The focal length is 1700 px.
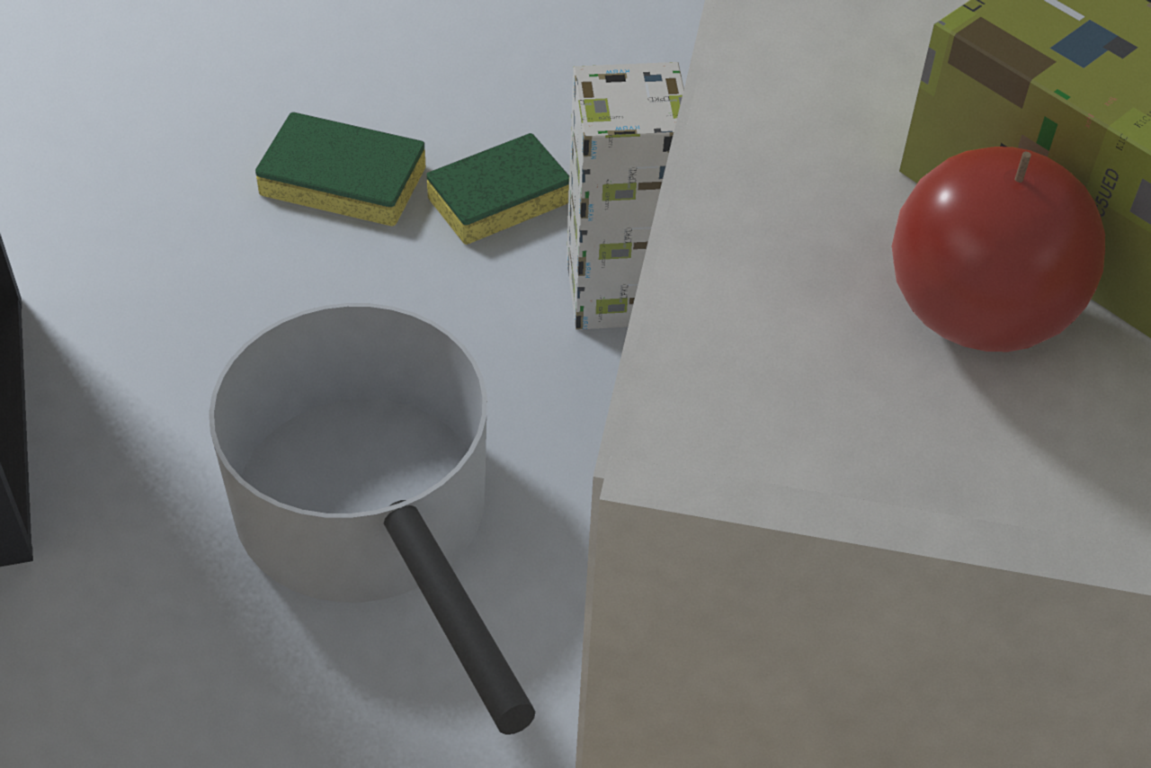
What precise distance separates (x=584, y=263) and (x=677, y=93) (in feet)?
0.444

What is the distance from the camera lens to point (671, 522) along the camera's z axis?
0.508 m

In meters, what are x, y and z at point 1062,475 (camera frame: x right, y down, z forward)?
(0.148, 0.028, 0.518)

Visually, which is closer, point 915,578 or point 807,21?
point 915,578

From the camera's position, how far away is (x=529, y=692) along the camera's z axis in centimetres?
102.9

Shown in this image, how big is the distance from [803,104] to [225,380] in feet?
1.773

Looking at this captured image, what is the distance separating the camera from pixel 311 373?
1.134 meters

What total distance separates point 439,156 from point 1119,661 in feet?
2.939

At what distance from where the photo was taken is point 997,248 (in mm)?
505

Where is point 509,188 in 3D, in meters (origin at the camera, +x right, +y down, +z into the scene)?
(-0.049, -0.146, 1.270)

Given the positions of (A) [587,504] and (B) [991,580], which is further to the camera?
(A) [587,504]

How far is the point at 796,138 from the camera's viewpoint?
0.612 meters

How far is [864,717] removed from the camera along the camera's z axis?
571mm

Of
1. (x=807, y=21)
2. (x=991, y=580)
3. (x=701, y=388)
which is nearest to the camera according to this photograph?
(x=991, y=580)

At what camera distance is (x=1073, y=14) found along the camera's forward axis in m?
0.555

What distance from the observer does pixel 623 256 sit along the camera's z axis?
1.163m

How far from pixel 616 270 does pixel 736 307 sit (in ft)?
2.025
